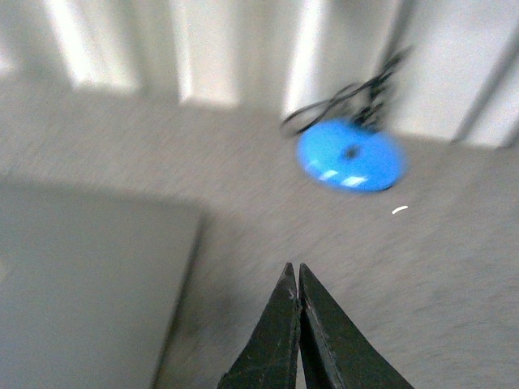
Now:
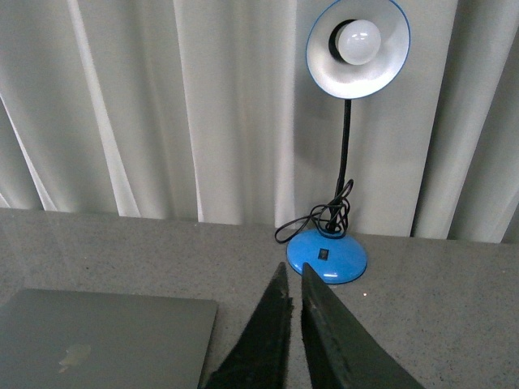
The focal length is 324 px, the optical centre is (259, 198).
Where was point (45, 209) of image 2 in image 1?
out of view
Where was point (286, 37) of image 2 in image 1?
out of view
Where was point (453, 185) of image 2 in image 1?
out of view
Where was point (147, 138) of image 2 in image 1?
out of view
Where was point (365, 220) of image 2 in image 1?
[408, 112]
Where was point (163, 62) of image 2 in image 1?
out of view
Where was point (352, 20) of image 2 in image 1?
out of view
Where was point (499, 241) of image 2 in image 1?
out of view
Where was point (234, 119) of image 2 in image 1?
out of view
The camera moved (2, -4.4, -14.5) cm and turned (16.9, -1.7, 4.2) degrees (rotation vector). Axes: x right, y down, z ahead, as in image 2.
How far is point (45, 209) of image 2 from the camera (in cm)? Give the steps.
Same point in image 1: out of view, so can't triangulate
Depth by eye ≈ 71.5 cm
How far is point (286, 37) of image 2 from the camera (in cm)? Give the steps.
Same point in image 1: out of view, so can't triangulate
Depth by eye ≈ 47.3 cm
